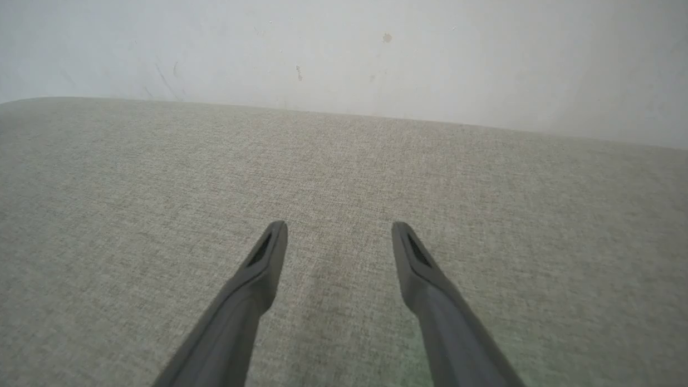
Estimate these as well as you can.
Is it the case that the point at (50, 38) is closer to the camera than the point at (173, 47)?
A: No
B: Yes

A

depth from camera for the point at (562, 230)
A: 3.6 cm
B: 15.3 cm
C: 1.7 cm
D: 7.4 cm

B

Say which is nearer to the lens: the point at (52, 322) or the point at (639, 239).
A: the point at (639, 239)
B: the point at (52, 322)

B

